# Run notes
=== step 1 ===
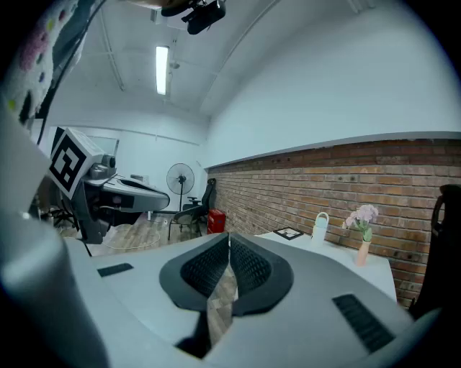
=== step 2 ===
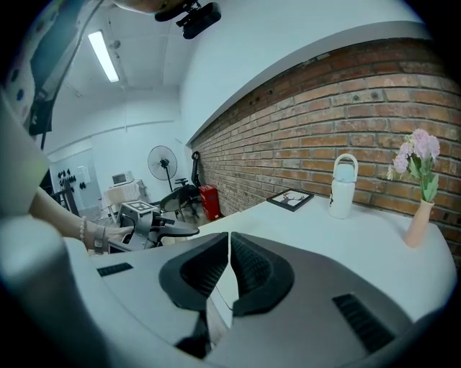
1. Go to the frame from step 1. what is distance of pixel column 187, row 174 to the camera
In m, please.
About 2.70m.
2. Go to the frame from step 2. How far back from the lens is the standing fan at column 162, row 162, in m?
2.20m, roughly.
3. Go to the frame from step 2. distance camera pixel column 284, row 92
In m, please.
The camera is 0.48m from pixel column 284, row 92.
